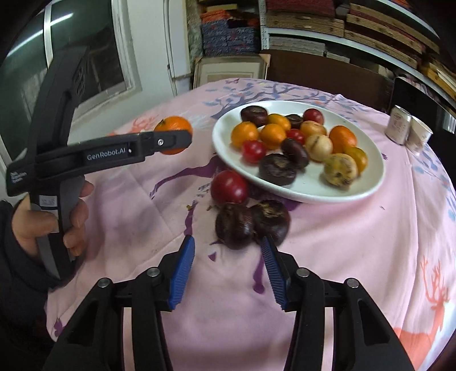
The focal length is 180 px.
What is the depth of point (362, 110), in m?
0.389
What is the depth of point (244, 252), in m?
0.150
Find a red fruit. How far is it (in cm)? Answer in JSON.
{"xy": [311, 115], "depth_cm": 25.3}
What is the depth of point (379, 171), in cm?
16.3
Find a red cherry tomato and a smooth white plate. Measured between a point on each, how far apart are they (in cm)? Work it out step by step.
Red cherry tomato: pixel (254, 149), depth ≈ 20.3 cm
Smooth white plate: pixel (307, 188), depth ≈ 18.5 cm
Gap across the image ≈ 7.5 cm
Depth gap = 20.3 - 18.5 = 1.8 cm
Straight-line distance = √(gap across the image² + depth gap²) = √(7.5² + 1.8²) = 7.7 cm
